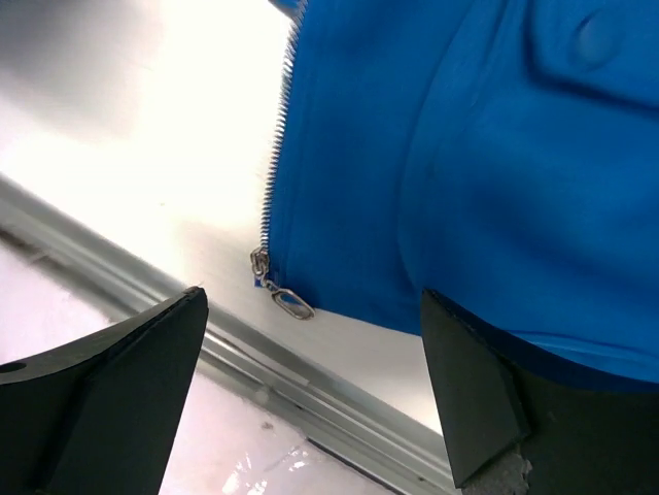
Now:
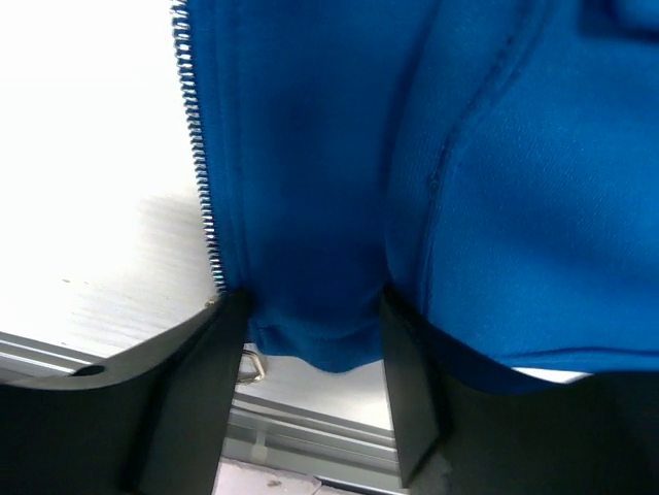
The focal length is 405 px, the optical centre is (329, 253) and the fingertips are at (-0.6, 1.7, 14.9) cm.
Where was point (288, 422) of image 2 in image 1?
[294, 383]
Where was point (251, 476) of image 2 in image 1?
[250, 414]
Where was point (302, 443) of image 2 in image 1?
[300, 405]
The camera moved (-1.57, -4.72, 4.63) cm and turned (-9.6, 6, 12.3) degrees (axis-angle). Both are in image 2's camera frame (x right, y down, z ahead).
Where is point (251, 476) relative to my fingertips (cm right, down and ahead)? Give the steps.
Match in image 1: (250, 414)
Lens distortion: small
Corrected for the turn = (250, 414) rotated by (9.6, -6, -12.3) degrees = (239, 359)
Parallax in y = 359 − 476 = -117 px
Pixels from centre = 359 − 253 = 106 px
Depth = (focal length × move down − pixels from centre × move ahead) / parallax = (405 × (-4.72) − 106 × 4.63) / (-117) = (-1911.6 − 490.78) / (-117) = -2402.38 / (-117) = 20.5 cm
Right of the camera = (x − centre x) × depth / focal length = (251 − 329) × 20.5 / 405 = -3.9 cm
Down from the camera = (y − centre y) × depth / focal length = (476 − 253) × 20.5 / 405 = 11.3 cm
From the fingertips = (right, down, depth) − fingertips = (-3.9, 11.3, 20.5) − (-0.6, 1.7, 14.9) = (-3.3, 9.6, 5.6) cm
Between the fingers? no
